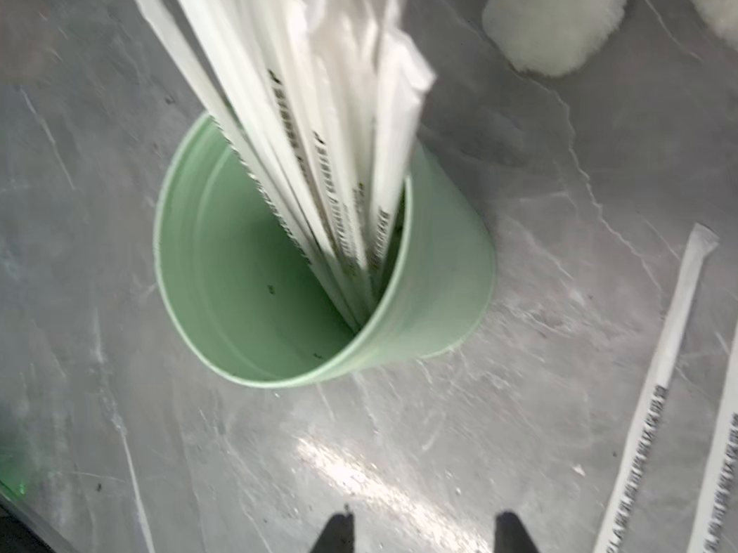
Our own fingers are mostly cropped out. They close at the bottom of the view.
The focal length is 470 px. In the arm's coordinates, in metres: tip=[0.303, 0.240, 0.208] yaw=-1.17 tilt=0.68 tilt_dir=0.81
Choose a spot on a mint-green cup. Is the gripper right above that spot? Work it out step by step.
Mint-green cup: pixel (259, 321)
Spot straight below the gripper: (515, 415)
Offset right in the picture: about -0.097 m
Offset up in the picture: about 0.047 m
Picture right, in the arm's axes = (cos(yaw), sin(yaw)) = (cos(-1.17), sin(-1.17)) = (0.390, -0.921)
Picture up, in the arm's axes = (-sin(yaw), cos(yaw)) = (0.921, 0.390)
Move = offset right * picture right + offset up * picture up = -0.097 * (0.390, -0.921) + 0.047 * (0.921, 0.390) = (0.005, 0.108) m
New position = tip + move = (0.303, 0.240) + (0.005, 0.108) = (0.308, 0.348) m
Length of the move = sqrt(0.005^2 + 0.108^2) = 0.108 m
Lined up (within 0.02 m)? 0.108 >= 0.02, so no
